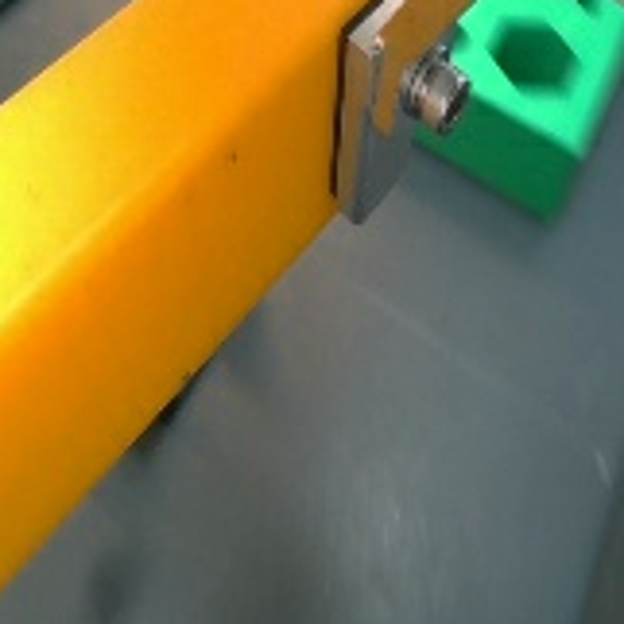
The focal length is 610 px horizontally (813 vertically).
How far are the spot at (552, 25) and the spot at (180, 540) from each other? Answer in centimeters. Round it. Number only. 32
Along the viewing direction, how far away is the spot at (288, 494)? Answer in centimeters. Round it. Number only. 31
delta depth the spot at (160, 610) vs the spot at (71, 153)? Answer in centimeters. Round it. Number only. 18
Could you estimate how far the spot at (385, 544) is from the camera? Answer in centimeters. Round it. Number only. 30
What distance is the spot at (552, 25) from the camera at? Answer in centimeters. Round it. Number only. 38
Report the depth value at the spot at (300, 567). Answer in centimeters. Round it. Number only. 30
